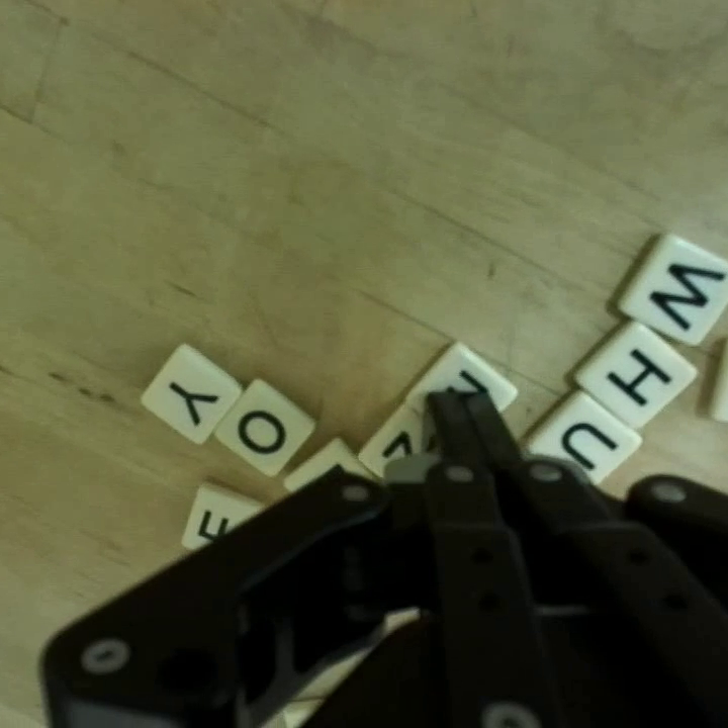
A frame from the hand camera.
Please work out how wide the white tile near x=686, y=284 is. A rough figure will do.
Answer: 20mm.
